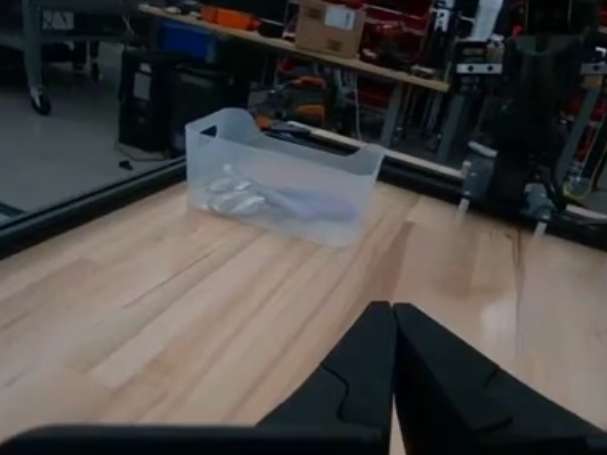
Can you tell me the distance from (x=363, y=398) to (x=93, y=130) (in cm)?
365.2

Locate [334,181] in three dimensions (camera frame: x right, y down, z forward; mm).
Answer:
(31, -44, 494)

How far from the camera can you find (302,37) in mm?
2801

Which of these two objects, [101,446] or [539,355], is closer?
[101,446]

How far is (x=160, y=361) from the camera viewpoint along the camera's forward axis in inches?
13.16

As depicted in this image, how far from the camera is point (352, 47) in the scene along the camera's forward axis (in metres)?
2.766

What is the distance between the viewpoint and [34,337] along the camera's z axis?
336 millimetres

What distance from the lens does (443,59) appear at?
298.1 centimetres

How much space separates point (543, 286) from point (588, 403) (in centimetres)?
18.5

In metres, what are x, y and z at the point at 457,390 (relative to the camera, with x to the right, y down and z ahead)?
(0.020, 0.021, 0.066)

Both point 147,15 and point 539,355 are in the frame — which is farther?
point 147,15

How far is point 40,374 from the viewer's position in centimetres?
30.9

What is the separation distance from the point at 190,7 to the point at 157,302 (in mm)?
3265

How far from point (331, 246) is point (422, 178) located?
27.6 cm

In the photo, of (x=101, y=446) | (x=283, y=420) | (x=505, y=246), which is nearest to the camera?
(x=101, y=446)

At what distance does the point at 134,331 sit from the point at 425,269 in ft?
0.944

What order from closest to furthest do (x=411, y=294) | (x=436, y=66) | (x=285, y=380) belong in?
(x=285, y=380) → (x=411, y=294) → (x=436, y=66)

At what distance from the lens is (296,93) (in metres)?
2.883

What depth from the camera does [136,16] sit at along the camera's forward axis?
3.955 metres

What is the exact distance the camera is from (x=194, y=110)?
3.024m

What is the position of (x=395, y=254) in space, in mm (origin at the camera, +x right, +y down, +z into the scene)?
(97, 29, 537)

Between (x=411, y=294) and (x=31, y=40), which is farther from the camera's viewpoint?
(x=31, y=40)

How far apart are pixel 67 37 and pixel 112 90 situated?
60.8cm
